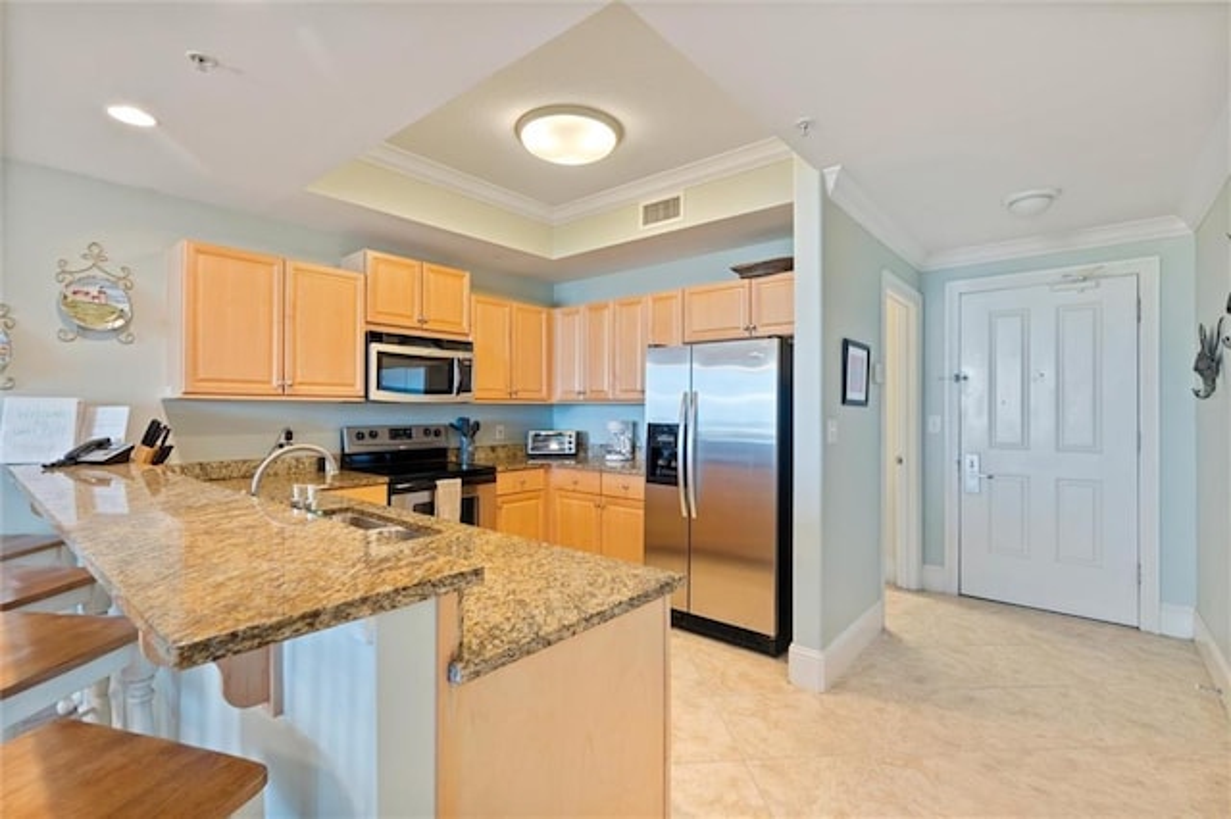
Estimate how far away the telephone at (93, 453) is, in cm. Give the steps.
Edge pixels: (42, 464), (129, 458)
True size parallel to the image plane ≈ 38.1 cm
Size in pixels = √((129 - 42)² + (464 - 458)²) = 87 px
Focal length ≈ 580 px
Distance = focal length · true size / size in pixels = 580 · 38.1 / 87 = 254.0 cm
